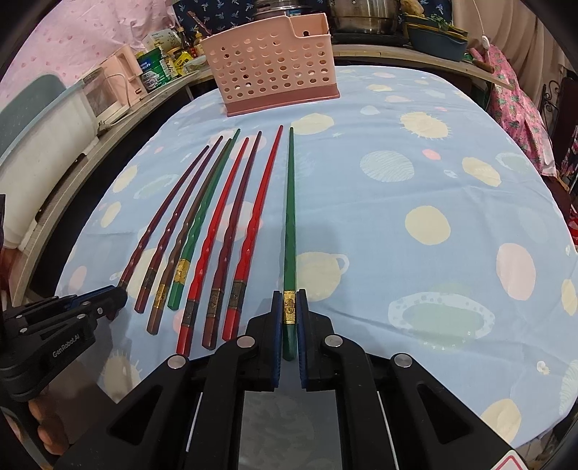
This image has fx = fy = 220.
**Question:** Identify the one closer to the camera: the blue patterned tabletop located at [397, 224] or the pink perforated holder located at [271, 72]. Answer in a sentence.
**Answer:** Comparing the blue patterned tabletop located at [397, 224] with the pink perforated holder located at [271, 72], the nearer to the camera is the blue patterned tabletop.

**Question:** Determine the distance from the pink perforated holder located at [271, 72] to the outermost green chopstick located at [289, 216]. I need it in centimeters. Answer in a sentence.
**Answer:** The distance separating the pink perforated holder located at [271, 72] and the outermost green chopstick located at [289, 216] is roughly 25 cm.

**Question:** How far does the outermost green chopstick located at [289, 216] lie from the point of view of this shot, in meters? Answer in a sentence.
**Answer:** Seen from the camera, the outermost green chopstick located at [289, 216] lies at a depth of 0.17 m.

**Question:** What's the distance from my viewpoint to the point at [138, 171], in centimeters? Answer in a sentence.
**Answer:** The camera sees the point at [138, 171] at a depth of 30 cm.

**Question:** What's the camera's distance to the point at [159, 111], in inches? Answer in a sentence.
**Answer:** Along the camera's viewing axis, the point at [159, 111] is 20 in out.

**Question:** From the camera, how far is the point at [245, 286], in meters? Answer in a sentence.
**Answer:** The distance from the camera to the point at [245, 286] is 0.14 m.

